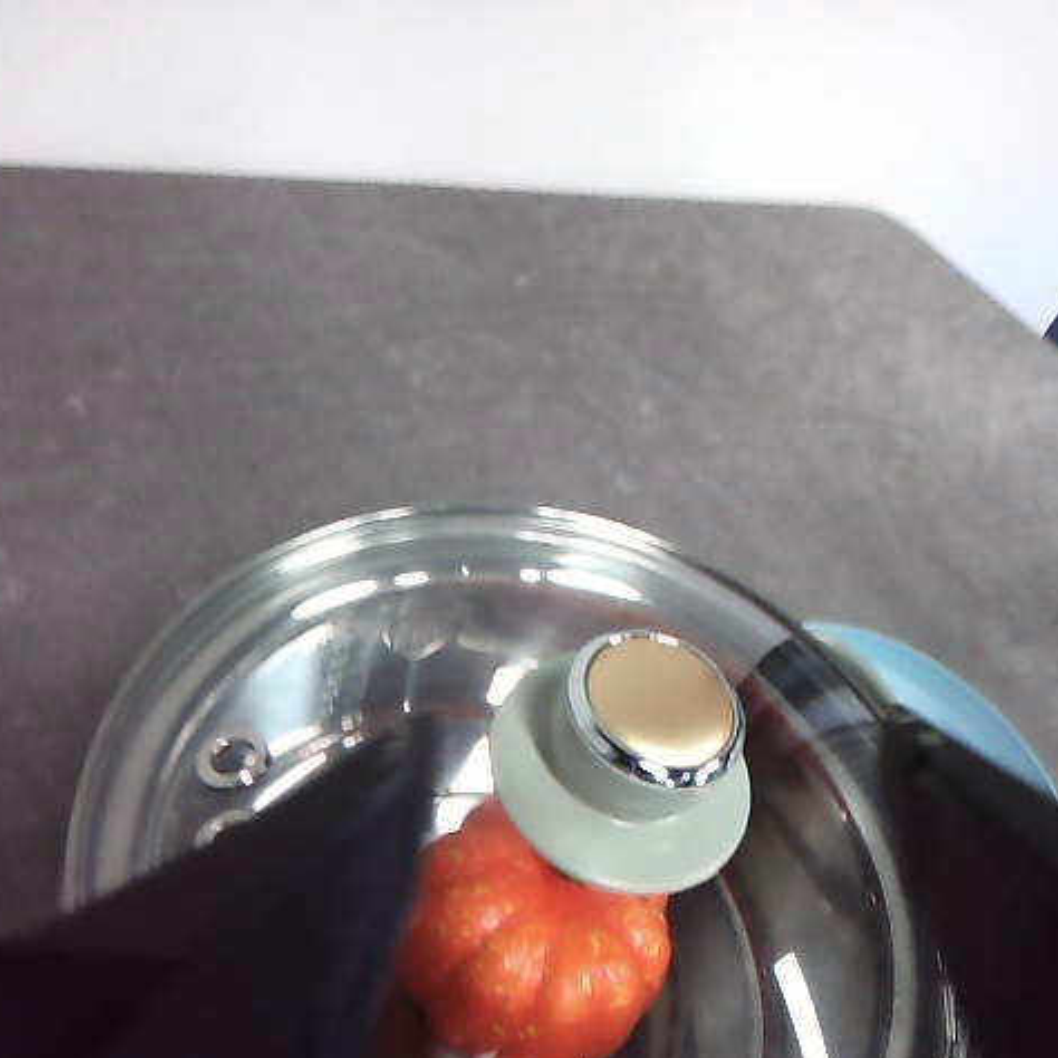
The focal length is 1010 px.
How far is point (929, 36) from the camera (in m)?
0.999
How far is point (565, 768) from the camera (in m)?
0.234
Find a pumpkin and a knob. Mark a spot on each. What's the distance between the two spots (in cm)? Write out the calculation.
Pumpkin: pixel (536, 949), depth ≈ 27.7 cm
Knob: pixel (646, 748), depth ≈ 22.9 cm
Gap in the image plane ≈ 7.1 cm
Depth gap = 27.7 - 22.9 = 4.8 cm
Total distance = √(gap in the image plane² + depth gap²) = √(7.1² + 4.8²) = 8.6 cm
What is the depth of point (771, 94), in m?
0.943
